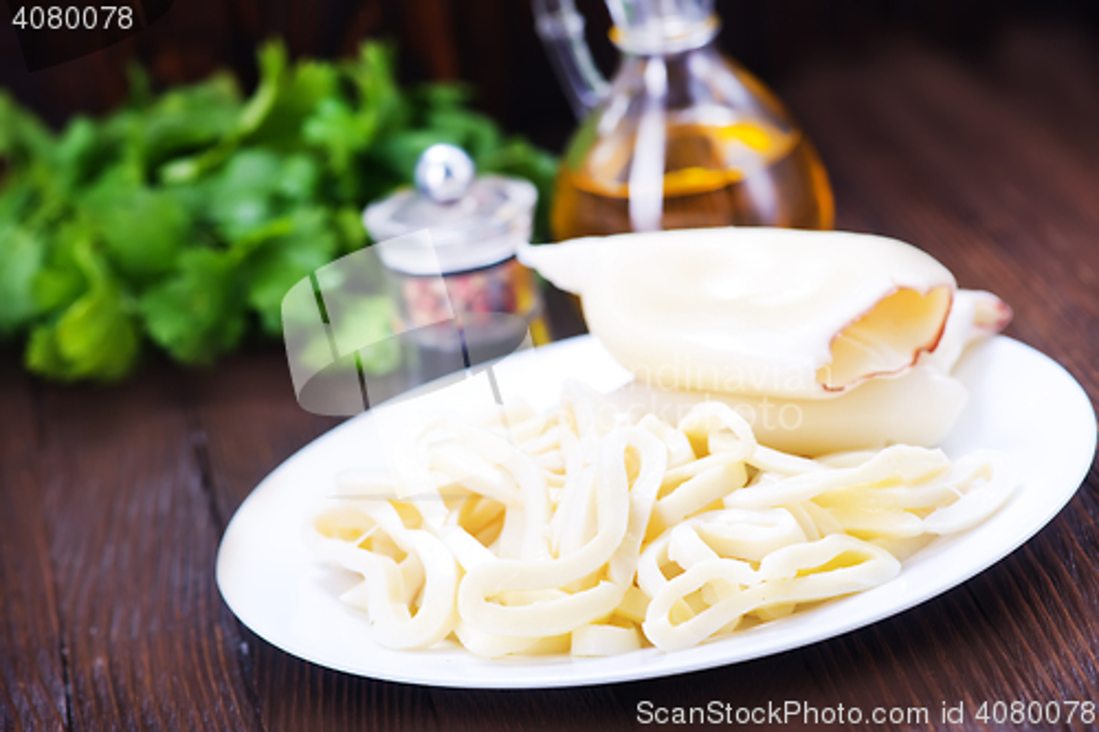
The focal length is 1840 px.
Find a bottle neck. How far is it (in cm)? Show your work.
Position in the image: (667, 36)
Endpoints: (612, 40), (719, 29)
Span in the image = √((719 - 612)² + (40 - 29)²) = 108 px
Real span ≈ 4.2 cm
Distance = focal length · real span / span in the image = 1840 · 4.2 / 108 = 71.6 cm
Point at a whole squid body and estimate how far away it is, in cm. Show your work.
Position in the image: (779, 330)
Endpoints: (519, 256), (998, 330)
Span in the image = √((998 - 519)² + (330 - 256)²) = 485 px
Real span ≈ 15.1 cm
Distance = focal length · real span / span in the image = 1840 · 15.1 / 485 = 57.3 cm
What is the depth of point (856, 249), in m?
0.579
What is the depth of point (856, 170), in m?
0.886
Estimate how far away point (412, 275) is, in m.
0.705
